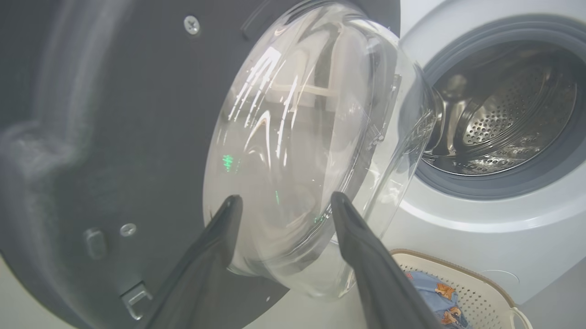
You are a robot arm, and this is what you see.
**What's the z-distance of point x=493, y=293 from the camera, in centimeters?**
around 47.2 centimeters

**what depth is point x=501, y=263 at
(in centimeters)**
around 50.2 centimeters

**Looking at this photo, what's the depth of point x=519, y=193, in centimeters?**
around 42.6 centimeters

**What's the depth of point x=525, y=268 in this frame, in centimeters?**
around 48.6 centimeters

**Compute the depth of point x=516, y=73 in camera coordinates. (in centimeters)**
around 55.6 centimeters

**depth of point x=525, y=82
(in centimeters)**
around 55.7 centimeters

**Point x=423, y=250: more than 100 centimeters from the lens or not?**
no

